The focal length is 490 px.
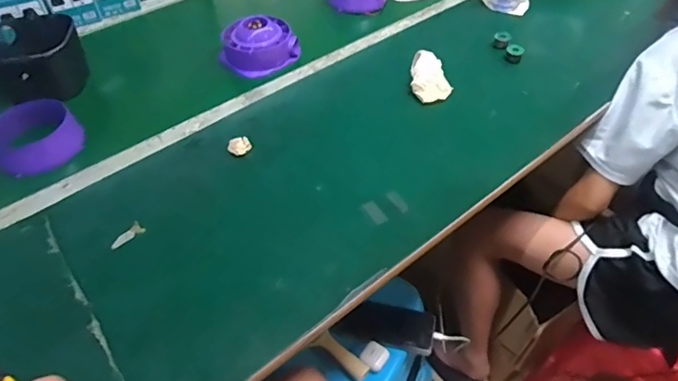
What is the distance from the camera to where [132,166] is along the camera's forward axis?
0.77 meters

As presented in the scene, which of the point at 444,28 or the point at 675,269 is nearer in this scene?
the point at 675,269

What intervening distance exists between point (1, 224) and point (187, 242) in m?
0.27

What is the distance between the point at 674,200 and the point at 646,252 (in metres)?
0.10

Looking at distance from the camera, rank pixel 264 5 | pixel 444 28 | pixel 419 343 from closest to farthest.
pixel 419 343 < pixel 444 28 < pixel 264 5

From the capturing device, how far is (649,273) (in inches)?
31.49

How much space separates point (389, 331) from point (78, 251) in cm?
53.9

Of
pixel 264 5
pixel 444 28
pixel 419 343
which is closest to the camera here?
pixel 419 343

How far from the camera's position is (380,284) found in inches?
24.23

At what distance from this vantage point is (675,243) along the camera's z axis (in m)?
0.77

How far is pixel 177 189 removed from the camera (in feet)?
2.40

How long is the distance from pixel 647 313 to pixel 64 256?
91.7 centimetres

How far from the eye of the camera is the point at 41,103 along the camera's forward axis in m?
0.80

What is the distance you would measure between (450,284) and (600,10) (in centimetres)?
71.1

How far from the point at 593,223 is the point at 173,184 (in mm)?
742

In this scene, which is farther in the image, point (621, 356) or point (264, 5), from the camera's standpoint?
point (264, 5)

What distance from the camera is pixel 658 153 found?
77.3cm

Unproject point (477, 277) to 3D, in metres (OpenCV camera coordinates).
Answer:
(0.318, 0.199, 1.131)

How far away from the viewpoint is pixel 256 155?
0.77 metres

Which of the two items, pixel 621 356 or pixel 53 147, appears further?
pixel 621 356

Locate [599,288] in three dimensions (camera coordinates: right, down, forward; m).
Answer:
(0.471, 0.177, 0.885)

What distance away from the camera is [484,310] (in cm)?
117.1

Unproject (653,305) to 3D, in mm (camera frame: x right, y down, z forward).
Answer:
(534, 195, 830)
